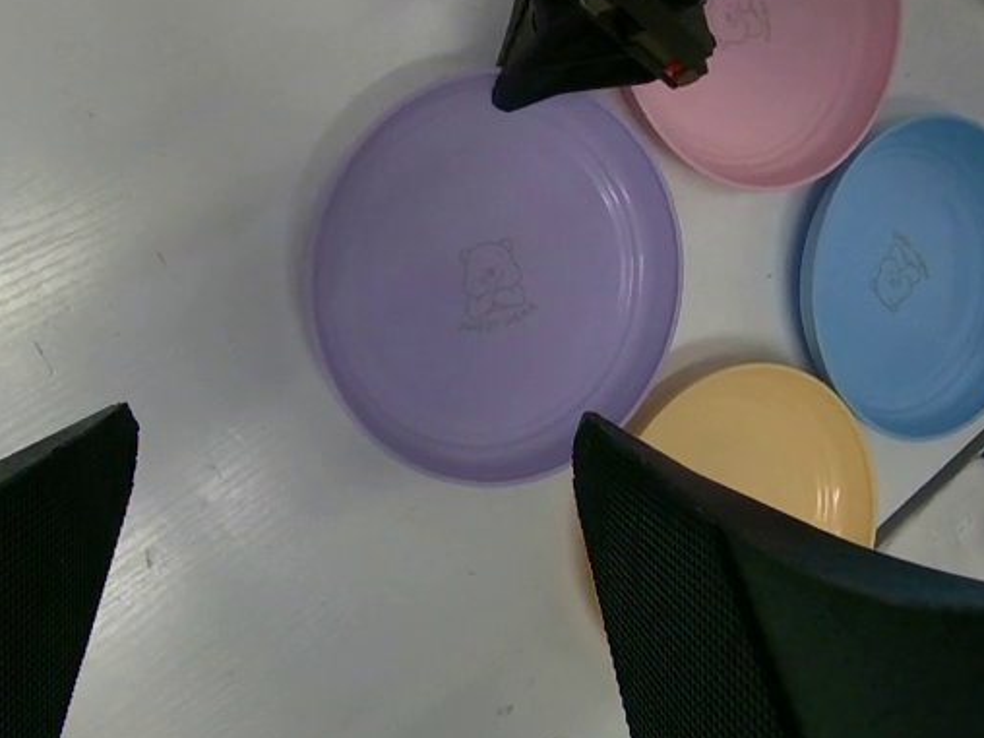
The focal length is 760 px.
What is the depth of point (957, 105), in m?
0.483
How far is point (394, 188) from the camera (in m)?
0.361
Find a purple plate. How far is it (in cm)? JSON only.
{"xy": [496, 279], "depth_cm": 38.4}
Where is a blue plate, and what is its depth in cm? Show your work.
Pixel: (901, 260)
Edge pixels: (901, 126), (901, 436)
Apparent size = 436 - 126 = 310 px
Physical size ≈ 19.1 cm
Depth = focal length * physical size / apparent size = 760 * 19.1 / 310 = 46.8 cm
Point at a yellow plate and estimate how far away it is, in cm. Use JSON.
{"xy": [760, 429], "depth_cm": 44.1}
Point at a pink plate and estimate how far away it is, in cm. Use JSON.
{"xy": [806, 31], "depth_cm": 43.4}
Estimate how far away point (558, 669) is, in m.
0.418
